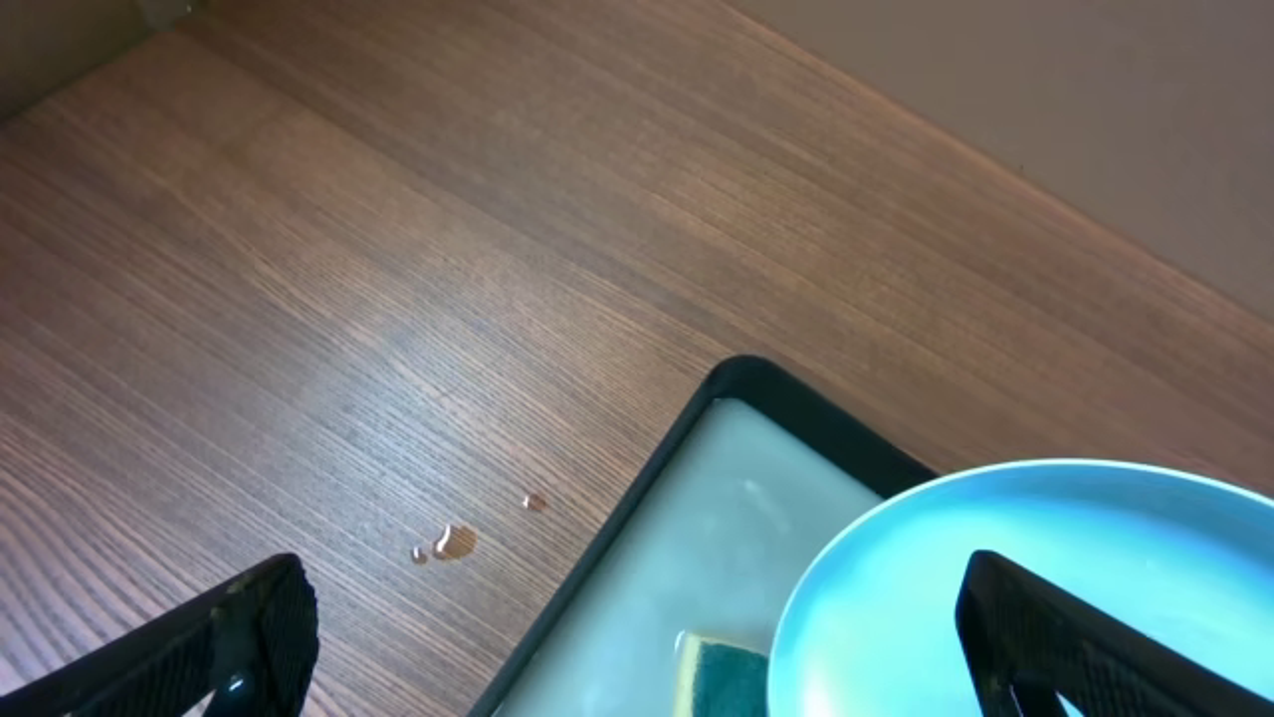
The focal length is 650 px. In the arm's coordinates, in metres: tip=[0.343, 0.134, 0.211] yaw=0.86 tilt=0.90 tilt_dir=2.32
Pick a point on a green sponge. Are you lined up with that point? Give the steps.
Green sponge: at (723, 668)
Going straight down, the gripper lands at: (568, 638)
Offset right in the image ≈ 0.064 m
Offset up in the image ≈ -0.012 m
Image right, in the arm's axes = (cos(yaw), sin(yaw)) = (cos(0.86), sin(0.86)) = (0.652, 0.758)
Image up, in the arm's axes = (-sin(yaw), cos(yaw)) = (-0.758, 0.652)
Move = offset right × image right + offset up × image up = 0.064 × (0.652, 0.758) + (-0.012) × (-0.758, 0.652) = (0.051, 0.041) m
New position = tip + move = (0.343, 0.134) + (0.051, 0.041) = (0.394, 0.175) m
Length of the move = √(0.051² + 0.041²) = 0.065 m
Lined up (within 0.02 m)? 0.065 ≥ 0.02, so no
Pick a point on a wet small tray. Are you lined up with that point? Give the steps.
Wet small tray: at (767, 469)
Going straight down, the gripper lands at: (568, 638)
Offset right in the image ≈ 0.100 m
Offset up in the image ≈ 0.083 m
Image right, in the arm's axes = (cos(yaw), sin(yaw)) = (cos(0.86), sin(0.86)) = (0.652, 0.758)
Image up, in the arm's axes = (-sin(yaw), cos(yaw)) = (-0.758, 0.652)
Move = offset right × image right + offset up × image up = 0.100 × (0.652, 0.758) + 0.083 × (-0.758, 0.652) = (0.002, 0.130) m
New position = tip + move = (0.343, 0.134) + (0.002, 0.130) = (0.345, 0.264) m
Length of the move = √(0.002² + 0.130²) = 0.130 m
Lined up (within 0.02 m)? 0.130 ≥ 0.02, so no
